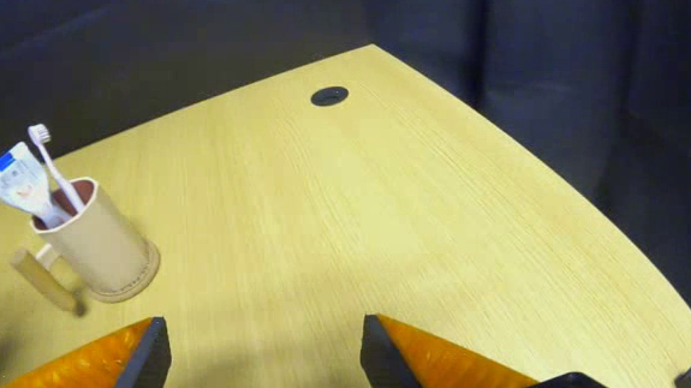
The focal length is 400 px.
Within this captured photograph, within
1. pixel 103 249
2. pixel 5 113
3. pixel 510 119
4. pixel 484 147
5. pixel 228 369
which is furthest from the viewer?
pixel 510 119

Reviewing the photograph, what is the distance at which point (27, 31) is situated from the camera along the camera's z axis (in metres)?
0.356

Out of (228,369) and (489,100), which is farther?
(489,100)

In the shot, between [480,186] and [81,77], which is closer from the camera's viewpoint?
[480,186]

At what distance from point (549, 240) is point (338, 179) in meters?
0.220

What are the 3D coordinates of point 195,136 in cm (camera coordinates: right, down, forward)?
(-21.6, -9.4, 52.4)

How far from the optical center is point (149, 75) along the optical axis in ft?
1.678

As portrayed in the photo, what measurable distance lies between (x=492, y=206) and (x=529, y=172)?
6.2cm

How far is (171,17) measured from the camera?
0.453 meters

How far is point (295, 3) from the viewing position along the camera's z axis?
1.684 feet

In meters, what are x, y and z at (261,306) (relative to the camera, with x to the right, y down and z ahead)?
(-0.063, 0.104, 0.294)

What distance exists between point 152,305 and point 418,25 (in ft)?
1.972

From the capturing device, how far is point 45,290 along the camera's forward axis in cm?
24.9

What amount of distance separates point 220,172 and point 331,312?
0.831 ft

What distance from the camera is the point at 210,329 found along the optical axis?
28.2 centimetres

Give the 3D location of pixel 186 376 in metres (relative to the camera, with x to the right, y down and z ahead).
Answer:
(-0.110, 0.163, 0.248)

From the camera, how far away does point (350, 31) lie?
0.589 m

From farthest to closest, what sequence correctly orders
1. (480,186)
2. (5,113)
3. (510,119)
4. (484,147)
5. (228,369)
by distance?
1. (510,119)
2. (5,113)
3. (484,147)
4. (480,186)
5. (228,369)

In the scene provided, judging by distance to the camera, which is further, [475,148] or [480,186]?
[475,148]

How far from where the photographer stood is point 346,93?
526 mm

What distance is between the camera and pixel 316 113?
1.647 feet

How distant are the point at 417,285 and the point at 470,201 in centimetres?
10.5

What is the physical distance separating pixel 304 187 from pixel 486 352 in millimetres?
254
